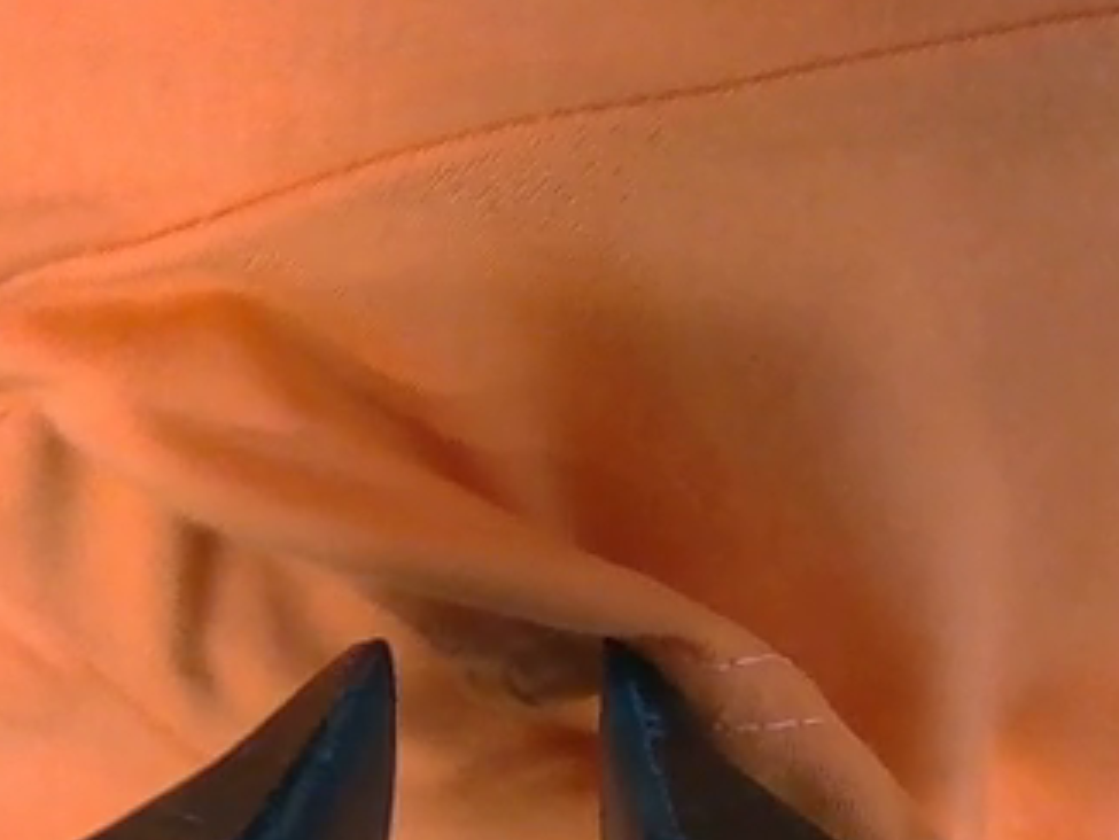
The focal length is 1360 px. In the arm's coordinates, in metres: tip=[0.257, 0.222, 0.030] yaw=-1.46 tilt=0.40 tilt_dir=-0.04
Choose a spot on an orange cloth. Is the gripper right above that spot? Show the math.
Orange cloth: pixel (907, 211)
Spot straight below the gripper: (492, 661)
Error right in the picture ≈ 0.040 m
Error up in the picture ≈ 0.052 m
Picture right, in the arm's axes = (cos(yaw), sin(yaw)) = (cos(-1.46), sin(-1.46)) = (0.111, -0.994)
Picture up, in the arm's axes = (-sin(yaw), cos(yaw)) = (0.994, 0.111)
Move = error right × picture right + error up × picture up = 0.040 × (0.111, -0.994) + 0.052 × (0.994, 0.111) = (0.056, -0.034) m
Target = tip + move = (0.257, 0.222) + (0.056, -0.034) = (0.313, 0.188) m
Length of the move = √(0.056² + (-0.034)²) = 0.066 m
Lined up (within 0.02 m)? 0.066 ≥ 0.02, so no
